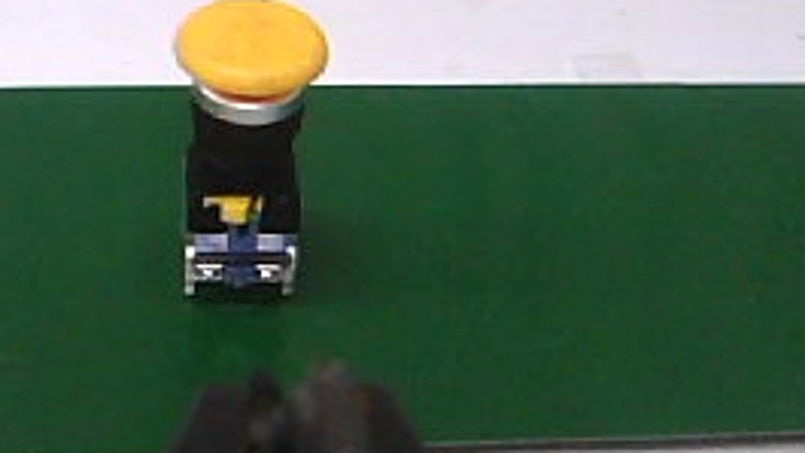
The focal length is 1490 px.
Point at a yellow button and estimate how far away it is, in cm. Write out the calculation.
Position in the image: (241, 47)
Opposite edges: (177, 48), (326, 48)
Size in the image = 326 - 177 = 149 px
Physical size ≈ 3.6 cm
Depth = focal length * physical size / size in the image = 1490 * 3.6 / 149 = 36.0 cm
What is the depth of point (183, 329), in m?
0.386
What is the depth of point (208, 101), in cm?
36.2
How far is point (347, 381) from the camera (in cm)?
11.5
